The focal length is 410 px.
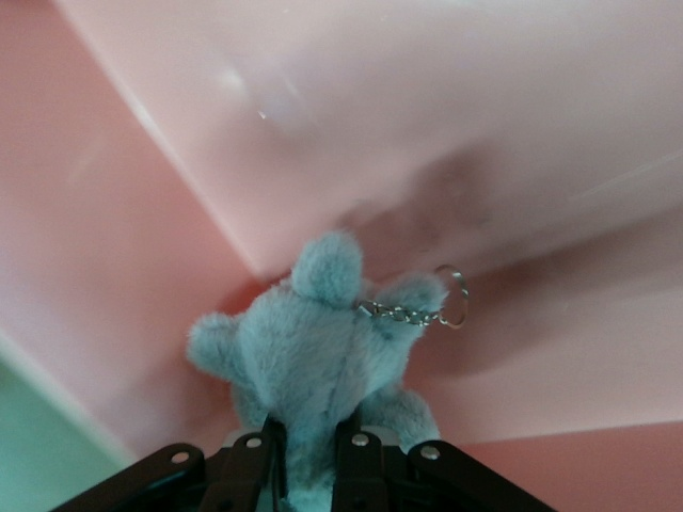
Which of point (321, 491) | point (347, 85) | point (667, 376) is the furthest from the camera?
point (667, 376)

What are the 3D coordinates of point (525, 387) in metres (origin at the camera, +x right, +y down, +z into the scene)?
(0.090, 0.065, 0.204)

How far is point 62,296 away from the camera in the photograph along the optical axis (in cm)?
13.9

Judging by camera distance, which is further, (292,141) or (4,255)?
(292,141)

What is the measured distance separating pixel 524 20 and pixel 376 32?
0.154 feet

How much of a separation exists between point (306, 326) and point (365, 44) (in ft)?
0.33

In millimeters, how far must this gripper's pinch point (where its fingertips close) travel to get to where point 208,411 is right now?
47

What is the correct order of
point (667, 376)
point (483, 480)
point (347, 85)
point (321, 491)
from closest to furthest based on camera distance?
1. point (483, 480)
2. point (321, 491)
3. point (347, 85)
4. point (667, 376)

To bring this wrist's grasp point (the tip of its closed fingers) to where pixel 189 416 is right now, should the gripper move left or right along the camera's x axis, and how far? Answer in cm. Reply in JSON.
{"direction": "left", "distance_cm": 5.1}

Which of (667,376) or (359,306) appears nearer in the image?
(359,306)

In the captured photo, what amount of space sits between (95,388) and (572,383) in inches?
7.96

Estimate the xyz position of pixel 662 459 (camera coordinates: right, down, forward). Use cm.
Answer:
(14.2, 9.0, 18.3)

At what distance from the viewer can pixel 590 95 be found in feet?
0.43

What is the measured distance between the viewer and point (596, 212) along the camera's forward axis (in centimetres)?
15.1

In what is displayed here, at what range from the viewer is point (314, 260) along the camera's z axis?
143 millimetres

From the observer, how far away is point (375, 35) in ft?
0.46

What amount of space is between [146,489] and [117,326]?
0.07 meters

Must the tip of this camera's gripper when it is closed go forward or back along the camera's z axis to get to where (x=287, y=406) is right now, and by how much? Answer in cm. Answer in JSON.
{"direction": "back", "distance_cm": 3.5}

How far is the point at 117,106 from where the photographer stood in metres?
0.18

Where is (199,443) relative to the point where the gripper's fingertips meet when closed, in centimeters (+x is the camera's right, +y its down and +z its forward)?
(-4.7, 1.5, 0.1)

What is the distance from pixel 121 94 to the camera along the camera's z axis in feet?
0.58

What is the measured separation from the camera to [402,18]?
0.14 metres

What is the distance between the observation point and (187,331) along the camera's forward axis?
0.17 metres

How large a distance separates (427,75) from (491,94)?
23 mm

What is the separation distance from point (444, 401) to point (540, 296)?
0.09 m

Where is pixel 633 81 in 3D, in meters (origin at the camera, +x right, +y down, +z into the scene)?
(0.090, -0.055, 0.127)

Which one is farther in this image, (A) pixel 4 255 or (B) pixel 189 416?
(B) pixel 189 416
